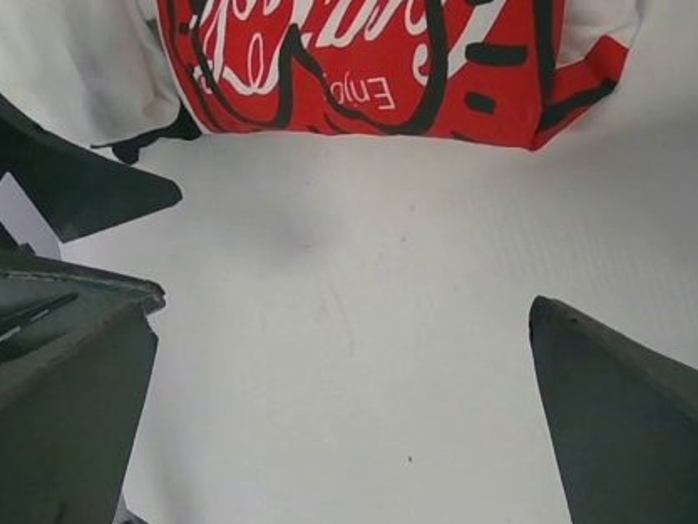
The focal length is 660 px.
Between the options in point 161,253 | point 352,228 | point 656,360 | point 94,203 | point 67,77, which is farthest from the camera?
point 161,253

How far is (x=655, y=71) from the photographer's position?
7.53 inches

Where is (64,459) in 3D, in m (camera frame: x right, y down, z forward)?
(-0.045, 0.031, 0.103)

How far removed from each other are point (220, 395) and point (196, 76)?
10.85 inches

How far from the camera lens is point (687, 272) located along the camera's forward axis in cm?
19.8

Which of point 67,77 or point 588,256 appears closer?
point 588,256

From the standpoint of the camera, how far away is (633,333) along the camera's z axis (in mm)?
218

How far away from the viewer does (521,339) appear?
25.8 cm

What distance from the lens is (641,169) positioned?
20.2cm

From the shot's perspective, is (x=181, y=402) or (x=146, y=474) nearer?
(x=181, y=402)

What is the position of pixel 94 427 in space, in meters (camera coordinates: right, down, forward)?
(-0.045, 0.029, 0.115)

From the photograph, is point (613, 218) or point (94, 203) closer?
point (613, 218)

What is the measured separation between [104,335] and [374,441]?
0.259m

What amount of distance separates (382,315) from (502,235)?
93 millimetres

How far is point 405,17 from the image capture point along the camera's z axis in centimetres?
21.3

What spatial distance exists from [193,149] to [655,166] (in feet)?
1.099

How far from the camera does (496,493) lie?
29.0cm

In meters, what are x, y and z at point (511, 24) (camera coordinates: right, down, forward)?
(0.046, -0.067, 0.182)

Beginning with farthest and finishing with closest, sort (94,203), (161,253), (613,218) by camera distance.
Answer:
(161,253), (94,203), (613,218)

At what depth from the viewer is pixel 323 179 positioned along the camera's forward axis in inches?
13.42

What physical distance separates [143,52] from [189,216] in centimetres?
15.3

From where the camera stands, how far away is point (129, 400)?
0.133 metres

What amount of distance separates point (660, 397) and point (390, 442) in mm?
267
